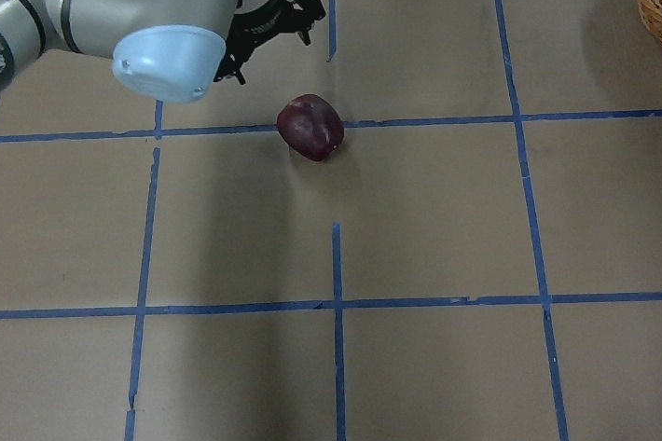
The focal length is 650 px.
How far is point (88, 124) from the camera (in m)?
0.905
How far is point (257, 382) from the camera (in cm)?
75.1
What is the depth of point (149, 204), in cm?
85.2
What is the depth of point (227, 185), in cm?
86.2
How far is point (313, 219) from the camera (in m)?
0.830
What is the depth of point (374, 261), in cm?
80.4
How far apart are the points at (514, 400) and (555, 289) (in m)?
0.138
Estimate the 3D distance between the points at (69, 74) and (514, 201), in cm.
64.3
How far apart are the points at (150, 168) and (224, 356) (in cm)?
26.5
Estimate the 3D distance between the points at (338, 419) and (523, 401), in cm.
20.8
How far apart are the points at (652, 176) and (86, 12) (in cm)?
70.5
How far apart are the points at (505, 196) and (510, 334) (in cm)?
17.0
